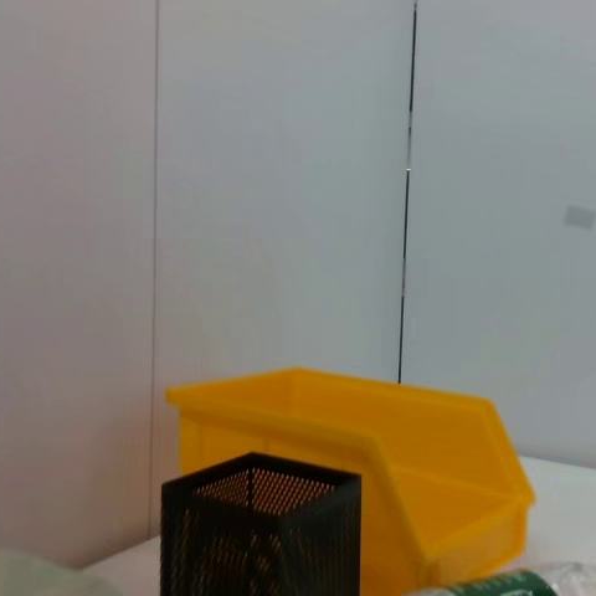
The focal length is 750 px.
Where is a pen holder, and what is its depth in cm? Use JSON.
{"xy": [261, 520], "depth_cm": 32.4}
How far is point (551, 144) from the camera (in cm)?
80.4
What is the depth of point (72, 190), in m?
0.51
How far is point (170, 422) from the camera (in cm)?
60.1
